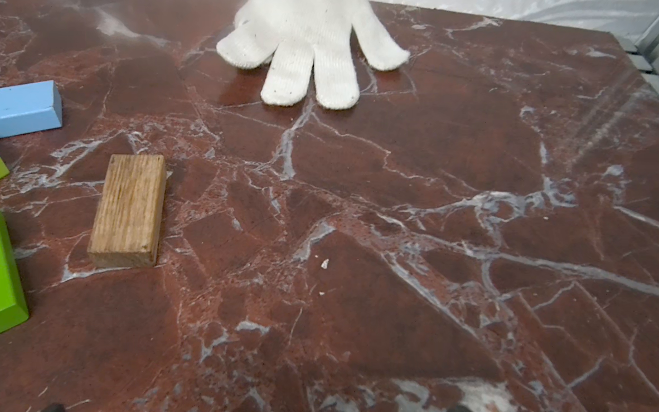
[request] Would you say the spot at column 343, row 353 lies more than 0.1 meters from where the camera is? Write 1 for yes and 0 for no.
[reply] 1
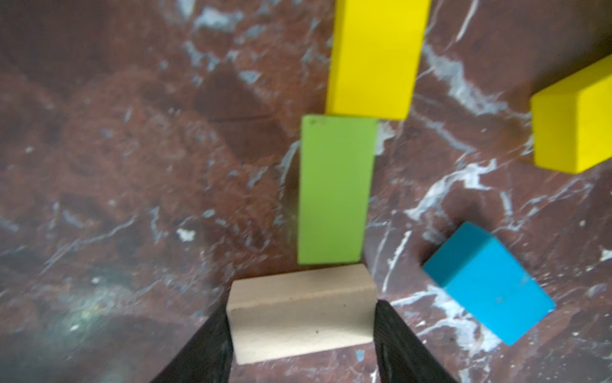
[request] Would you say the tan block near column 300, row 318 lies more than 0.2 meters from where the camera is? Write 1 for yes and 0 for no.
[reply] 0
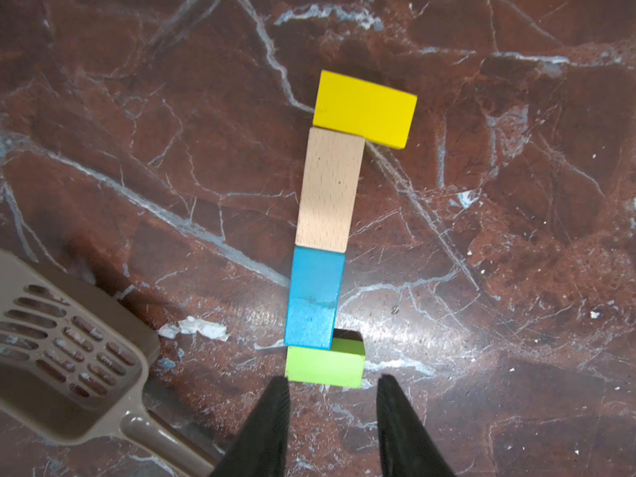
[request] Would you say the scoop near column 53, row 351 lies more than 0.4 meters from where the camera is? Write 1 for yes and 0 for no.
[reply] 0
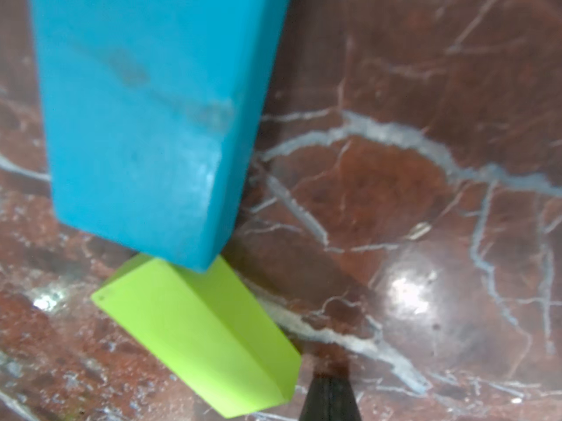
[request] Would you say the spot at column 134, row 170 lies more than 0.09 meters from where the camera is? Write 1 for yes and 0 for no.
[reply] 0
